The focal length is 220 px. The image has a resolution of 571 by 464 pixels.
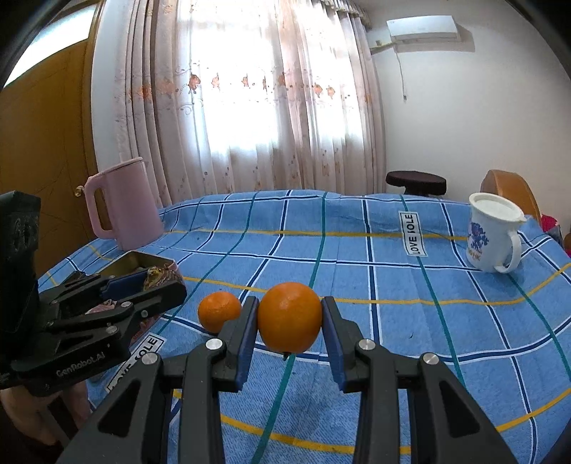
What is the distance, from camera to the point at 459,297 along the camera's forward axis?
0.20 m

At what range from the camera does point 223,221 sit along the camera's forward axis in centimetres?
45.9

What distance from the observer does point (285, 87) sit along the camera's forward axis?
1147 millimetres

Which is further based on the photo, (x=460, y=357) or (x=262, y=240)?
(x=262, y=240)

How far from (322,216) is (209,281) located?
0.724 feet

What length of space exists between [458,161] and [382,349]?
7.962ft

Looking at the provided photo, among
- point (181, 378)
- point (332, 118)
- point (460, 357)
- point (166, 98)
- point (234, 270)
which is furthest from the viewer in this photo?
point (332, 118)

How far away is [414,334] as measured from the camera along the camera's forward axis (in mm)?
168

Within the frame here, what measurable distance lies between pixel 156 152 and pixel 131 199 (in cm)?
64.8

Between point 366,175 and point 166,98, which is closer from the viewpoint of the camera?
point 166,98

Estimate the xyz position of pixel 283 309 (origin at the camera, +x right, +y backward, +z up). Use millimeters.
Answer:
(-2, -102, -31)

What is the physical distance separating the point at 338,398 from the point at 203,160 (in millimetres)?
1188

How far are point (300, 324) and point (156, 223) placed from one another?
1.723 ft

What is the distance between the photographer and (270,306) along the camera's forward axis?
106 millimetres

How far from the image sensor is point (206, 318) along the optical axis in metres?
0.20

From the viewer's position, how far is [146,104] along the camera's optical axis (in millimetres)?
744

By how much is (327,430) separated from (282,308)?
0.10m

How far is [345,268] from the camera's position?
285 millimetres

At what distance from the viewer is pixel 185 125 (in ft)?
3.07

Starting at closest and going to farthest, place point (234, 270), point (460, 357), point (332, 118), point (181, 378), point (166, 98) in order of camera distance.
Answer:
1. point (181, 378)
2. point (460, 357)
3. point (234, 270)
4. point (166, 98)
5. point (332, 118)

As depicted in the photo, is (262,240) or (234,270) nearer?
(234,270)

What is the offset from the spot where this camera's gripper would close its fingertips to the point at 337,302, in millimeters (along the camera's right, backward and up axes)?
(53, -101, -26)

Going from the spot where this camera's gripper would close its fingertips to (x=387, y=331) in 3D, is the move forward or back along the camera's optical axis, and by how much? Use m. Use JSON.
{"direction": "forward", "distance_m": 0.050}

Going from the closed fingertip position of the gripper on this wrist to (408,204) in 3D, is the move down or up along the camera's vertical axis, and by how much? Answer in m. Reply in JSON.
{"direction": "up", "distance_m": 0.111}

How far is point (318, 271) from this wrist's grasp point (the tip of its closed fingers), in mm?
165

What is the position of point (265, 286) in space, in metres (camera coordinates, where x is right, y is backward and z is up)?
(-0.028, -0.270, -0.051)

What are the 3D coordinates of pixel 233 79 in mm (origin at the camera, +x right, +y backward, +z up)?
(-325, -1001, 991)
